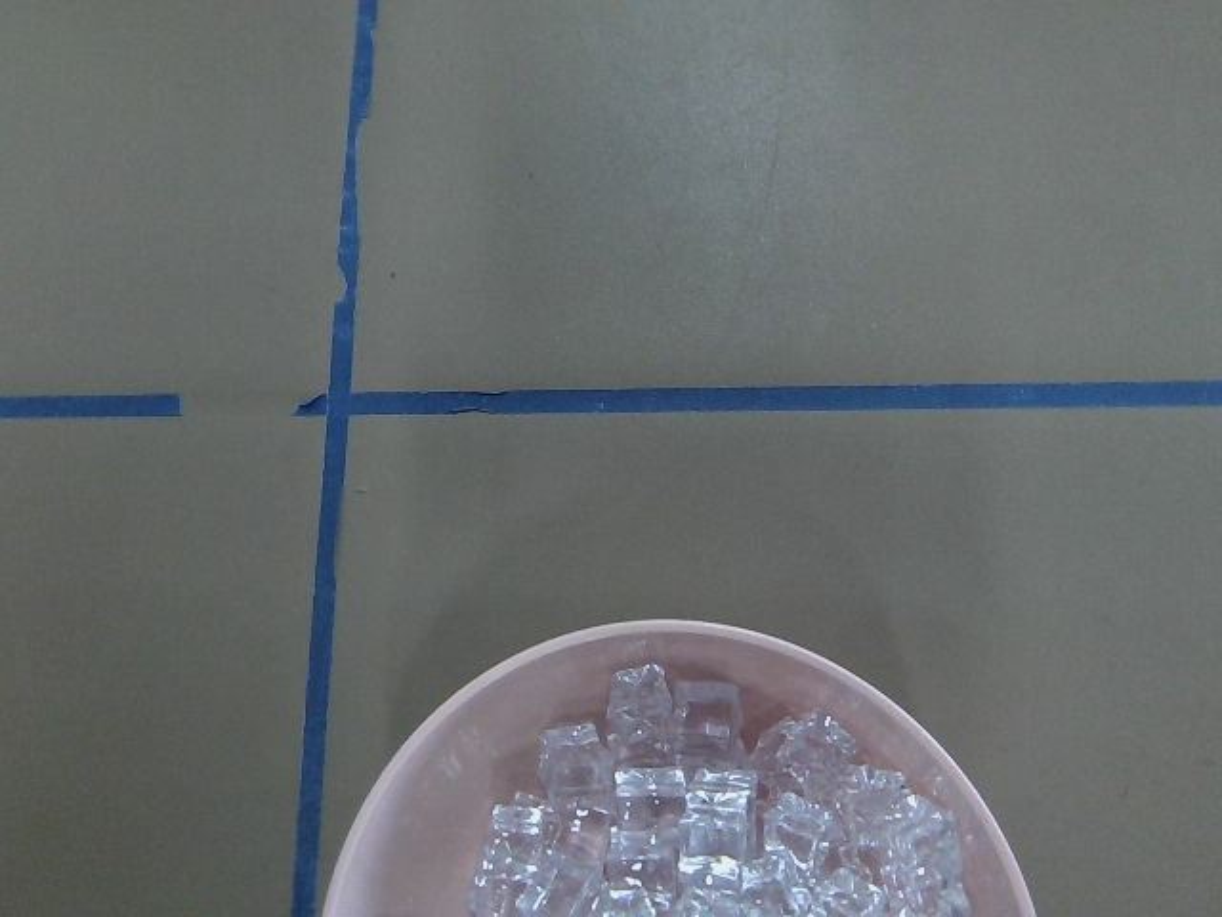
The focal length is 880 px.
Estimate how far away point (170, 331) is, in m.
0.397
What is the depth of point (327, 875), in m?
0.353
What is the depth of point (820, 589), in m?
0.352
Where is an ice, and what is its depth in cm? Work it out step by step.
Location: (652, 793)
Opposite edges: (615, 798), (684, 798)
Apparent span = 684 - 615 = 69 px
Actual span ≈ 2.4 cm
Depth = focal length * actual span / apparent span = 880 * 2.4 / 69 = 30.6 cm
